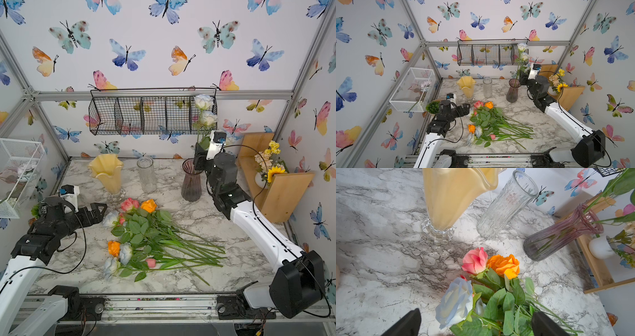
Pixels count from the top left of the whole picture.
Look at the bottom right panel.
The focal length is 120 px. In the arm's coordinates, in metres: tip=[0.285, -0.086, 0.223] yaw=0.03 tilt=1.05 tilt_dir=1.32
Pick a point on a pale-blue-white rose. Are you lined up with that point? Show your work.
Pale-blue-white rose: at (454, 301)
Going straight down, the gripper lands at: (444, 319)
Gap right in the picture ≈ 0.013 m
Gap up in the picture ≈ 0.024 m
Picture right, in the arm's axes = (cos(yaw), sin(yaw)) = (cos(0.03), sin(0.03)) = (1.000, 0.030)
Picture up, in the arm's axes = (-sin(yaw), cos(yaw)) = (-0.030, 1.000)
Move = gap right × picture right + gap up × picture up = 0.013 × (1.000, 0.030) + 0.024 × (-0.030, 1.000) = (0.012, 0.024) m
New position = tip + move = (0.285, -0.086) + (0.012, 0.024) = (0.297, -0.062) m
Distance to move = √(0.012² + 0.024²) = 0.027 m
Lined up (within 0.02 m)? 0.027 ≥ 0.02, so no
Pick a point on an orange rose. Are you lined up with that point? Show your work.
Orange rose: at (505, 265)
Going straight down, the gripper lands at: (444, 319)
Gap right in the picture ≈ 0.132 m
Gap up in the picture ≈ 0.106 m
Picture right, in the arm's axes = (cos(yaw), sin(yaw)) = (cos(0.03), sin(0.03)) = (1.000, 0.030)
Picture up, in the arm's axes = (-sin(yaw), cos(yaw)) = (-0.030, 1.000)
Move = gap right × picture right + gap up × picture up = 0.132 × (1.000, 0.030) + 0.106 × (-0.030, 1.000) = (0.129, 0.110) m
New position = tip + move = (0.285, -0.086) + (0.129, 0.110) = (0.414, 0.024) m
Distance to move = √(0.129² + 0.110²) = 0.170 m
Lined up (within 0.02 m)? 0.170 ≥ 0.02, so no
